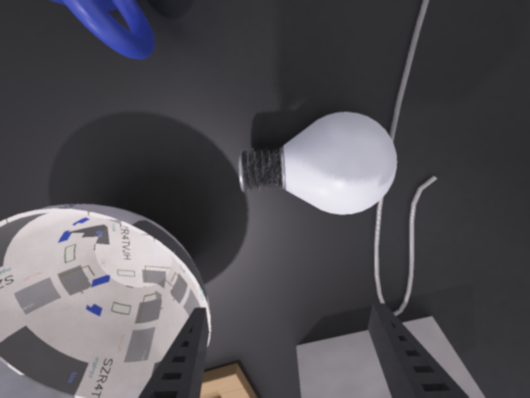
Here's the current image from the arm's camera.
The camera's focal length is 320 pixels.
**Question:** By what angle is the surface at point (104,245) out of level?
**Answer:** 0°.

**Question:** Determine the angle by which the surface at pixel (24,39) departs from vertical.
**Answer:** 90°.

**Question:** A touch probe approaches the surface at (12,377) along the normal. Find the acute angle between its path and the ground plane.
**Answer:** 0°.

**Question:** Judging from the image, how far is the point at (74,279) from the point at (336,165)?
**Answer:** 0.21m.

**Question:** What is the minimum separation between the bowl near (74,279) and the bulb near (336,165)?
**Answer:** 0.05m.

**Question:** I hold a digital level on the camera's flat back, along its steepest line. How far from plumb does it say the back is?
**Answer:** 67°.

